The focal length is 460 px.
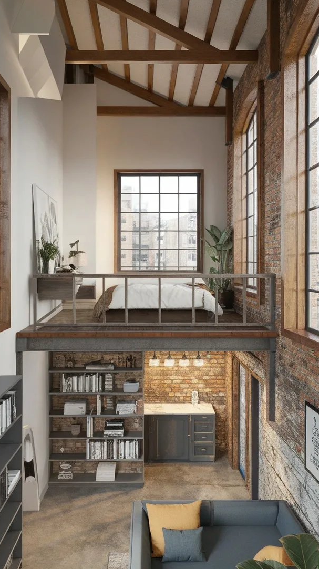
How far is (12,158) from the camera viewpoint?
465 centimetres

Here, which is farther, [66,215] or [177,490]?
[66,215]

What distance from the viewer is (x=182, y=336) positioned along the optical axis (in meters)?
4.96

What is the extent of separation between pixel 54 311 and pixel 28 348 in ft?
6.18

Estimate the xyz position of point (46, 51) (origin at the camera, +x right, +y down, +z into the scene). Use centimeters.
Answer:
(-123, -254, 500)

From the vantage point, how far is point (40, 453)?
644 cm

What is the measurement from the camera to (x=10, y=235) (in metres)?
4.47

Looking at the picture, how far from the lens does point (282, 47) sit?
4.62m

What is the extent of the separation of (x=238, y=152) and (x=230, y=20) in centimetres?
221

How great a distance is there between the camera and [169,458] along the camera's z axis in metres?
7.92

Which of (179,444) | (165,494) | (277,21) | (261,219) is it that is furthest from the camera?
(179,444)

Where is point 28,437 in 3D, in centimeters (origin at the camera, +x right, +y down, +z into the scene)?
(-156, 182, 553)

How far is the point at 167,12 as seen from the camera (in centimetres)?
590

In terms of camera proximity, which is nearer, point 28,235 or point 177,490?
point 28,235

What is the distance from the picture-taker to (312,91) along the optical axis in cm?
434

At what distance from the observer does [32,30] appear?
4551 millimetres

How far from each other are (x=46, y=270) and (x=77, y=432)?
269 cm

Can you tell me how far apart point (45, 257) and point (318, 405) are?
3.71 m

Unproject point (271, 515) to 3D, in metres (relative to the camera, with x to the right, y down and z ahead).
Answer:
(1.14, 2.33, 4.75)

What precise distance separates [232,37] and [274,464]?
5290 millimetres

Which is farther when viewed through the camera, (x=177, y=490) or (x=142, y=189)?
(x=142, y=189)

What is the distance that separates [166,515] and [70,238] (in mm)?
5075

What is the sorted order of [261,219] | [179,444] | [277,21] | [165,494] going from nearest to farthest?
[277,21]
[261,219]
[165,494]
[179,444]
